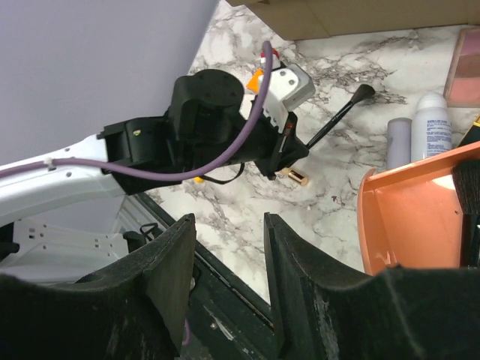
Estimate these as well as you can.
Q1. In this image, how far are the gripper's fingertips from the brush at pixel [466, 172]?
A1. 7in.

